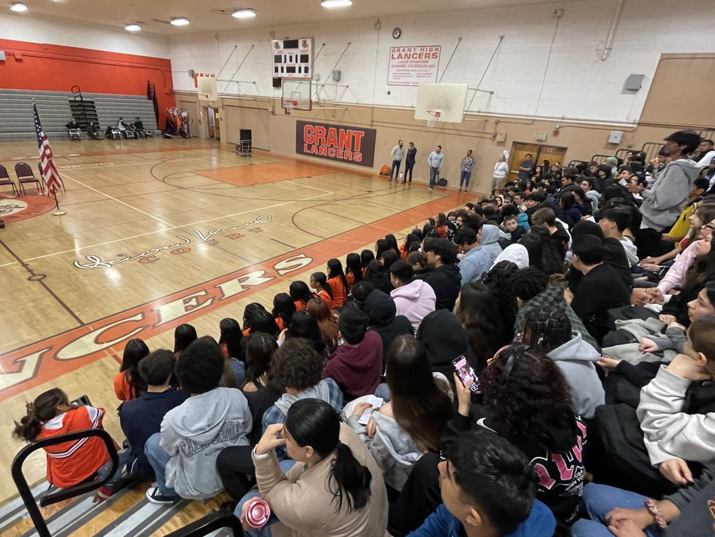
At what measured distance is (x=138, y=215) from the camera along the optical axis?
27.6ft

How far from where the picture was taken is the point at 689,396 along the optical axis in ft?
4.67

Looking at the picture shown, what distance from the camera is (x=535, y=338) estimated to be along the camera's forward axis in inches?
73.7

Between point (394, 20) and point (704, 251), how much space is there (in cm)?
1329

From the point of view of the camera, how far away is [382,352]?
2680mm

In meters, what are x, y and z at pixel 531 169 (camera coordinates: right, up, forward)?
(5.39, 3.09, 11.39)

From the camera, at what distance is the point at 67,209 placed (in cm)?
850

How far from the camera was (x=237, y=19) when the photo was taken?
48.1 feet

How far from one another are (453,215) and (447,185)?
6949 mm

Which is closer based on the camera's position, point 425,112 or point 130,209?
point 130,209

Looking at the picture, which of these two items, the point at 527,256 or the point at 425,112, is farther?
the point at 425,112

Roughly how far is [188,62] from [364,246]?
19.4m

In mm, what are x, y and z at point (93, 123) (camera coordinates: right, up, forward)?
(-13545, 7449, 18296)

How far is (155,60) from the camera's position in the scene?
20242 mm

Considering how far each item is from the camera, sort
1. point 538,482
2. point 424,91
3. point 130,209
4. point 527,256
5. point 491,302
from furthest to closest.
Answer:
point 424,91 → point 130,209 → point 527,256 → point 491,302 → point 538,482

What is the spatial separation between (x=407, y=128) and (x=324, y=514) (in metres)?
14.0

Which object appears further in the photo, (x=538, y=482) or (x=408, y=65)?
(x=408, y=65)

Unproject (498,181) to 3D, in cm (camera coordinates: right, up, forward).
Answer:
(459, 289, 1201)

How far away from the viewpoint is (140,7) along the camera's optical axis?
1307 cm

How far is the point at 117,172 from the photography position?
40.3 ft

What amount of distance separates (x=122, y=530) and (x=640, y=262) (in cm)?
525

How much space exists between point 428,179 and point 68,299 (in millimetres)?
11712

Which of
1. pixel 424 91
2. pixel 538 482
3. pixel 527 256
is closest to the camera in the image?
pixel 538 482
